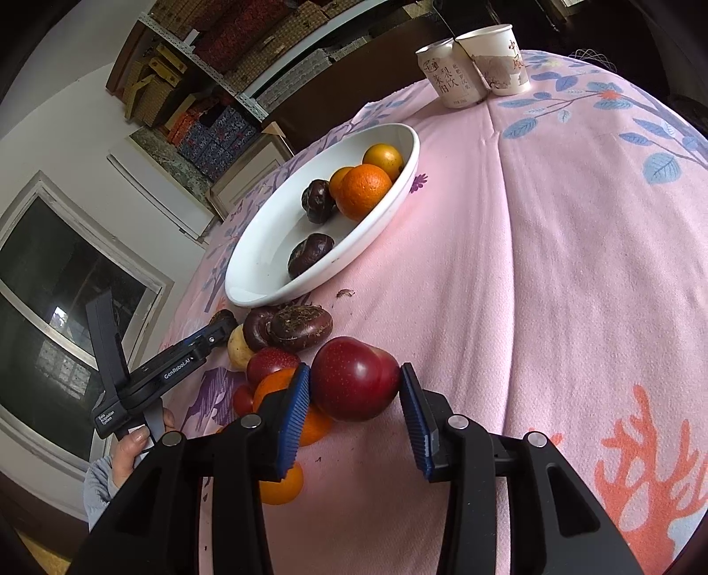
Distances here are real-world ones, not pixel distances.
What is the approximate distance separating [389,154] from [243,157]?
1251 millimetres

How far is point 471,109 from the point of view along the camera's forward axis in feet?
0.79

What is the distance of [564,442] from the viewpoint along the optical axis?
7.0 cm

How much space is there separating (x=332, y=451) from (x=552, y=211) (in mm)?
185

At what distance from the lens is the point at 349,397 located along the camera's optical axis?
0.11 meters

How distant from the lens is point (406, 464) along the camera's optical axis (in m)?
0.11

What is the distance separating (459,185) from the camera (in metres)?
0.18

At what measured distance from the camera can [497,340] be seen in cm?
11.2

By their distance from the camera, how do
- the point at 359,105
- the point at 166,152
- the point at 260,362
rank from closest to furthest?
the point at 260,362, the point at 359,105, the point at 166,152

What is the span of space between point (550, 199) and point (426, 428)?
147mm

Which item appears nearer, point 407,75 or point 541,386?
point 541,386

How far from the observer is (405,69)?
0.74m

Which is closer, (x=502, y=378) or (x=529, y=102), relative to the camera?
(x=502, y=378)

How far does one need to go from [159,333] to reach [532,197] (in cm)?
147.1

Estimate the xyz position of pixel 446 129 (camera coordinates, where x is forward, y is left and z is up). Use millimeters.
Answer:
(245, -99, 190)

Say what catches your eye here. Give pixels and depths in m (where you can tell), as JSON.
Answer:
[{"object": "yellow fruit", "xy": [239, 349], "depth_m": 0.202}, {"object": "plate", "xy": [265, 292]}, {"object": "paper cup", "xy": [495, 59]}, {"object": "red plum", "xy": [356, 384], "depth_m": 0.107}, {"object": "drink can", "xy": [451, 73]}]

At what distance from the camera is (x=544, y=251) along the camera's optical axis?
0.377ft

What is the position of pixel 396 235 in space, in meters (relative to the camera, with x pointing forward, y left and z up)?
(0.200, -0.031, 0.050)
